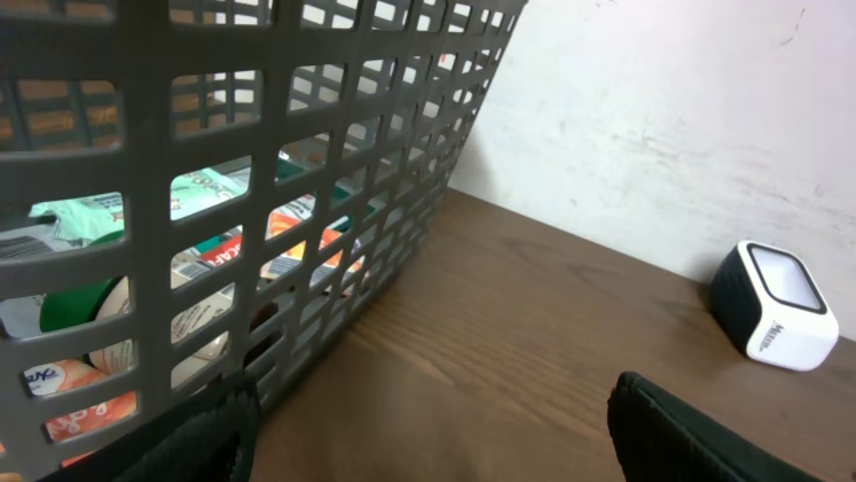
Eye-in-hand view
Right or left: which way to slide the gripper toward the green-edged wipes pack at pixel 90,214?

Easy: left.

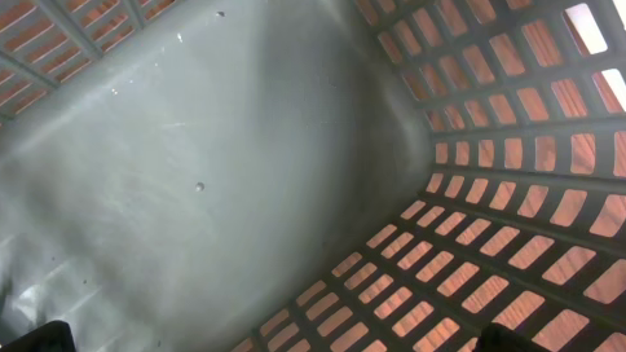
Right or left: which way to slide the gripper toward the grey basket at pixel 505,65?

Easy: right.

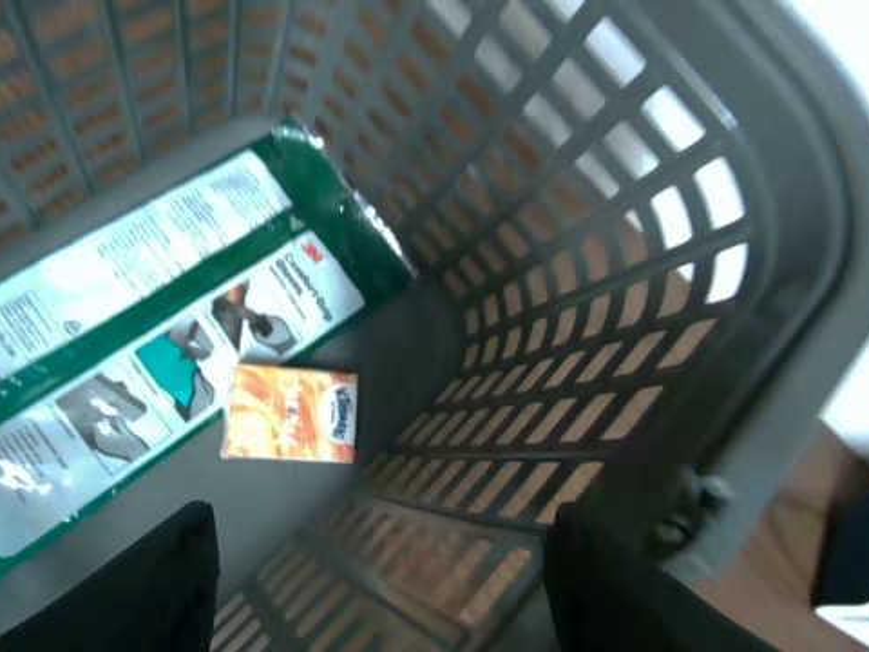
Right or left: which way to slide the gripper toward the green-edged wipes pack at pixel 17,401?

Easy: left.

